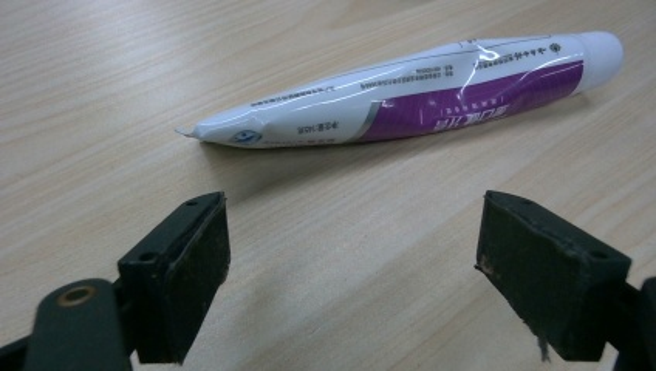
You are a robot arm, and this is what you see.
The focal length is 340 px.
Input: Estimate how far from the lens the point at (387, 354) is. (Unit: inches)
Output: 4.3
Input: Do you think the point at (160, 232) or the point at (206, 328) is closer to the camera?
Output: point at (160, 232)
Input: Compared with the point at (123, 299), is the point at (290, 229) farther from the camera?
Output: yes
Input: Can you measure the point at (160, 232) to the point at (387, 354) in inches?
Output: 3.2
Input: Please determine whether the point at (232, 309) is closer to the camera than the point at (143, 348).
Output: no
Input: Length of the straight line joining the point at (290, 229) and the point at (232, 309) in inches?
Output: 1.4
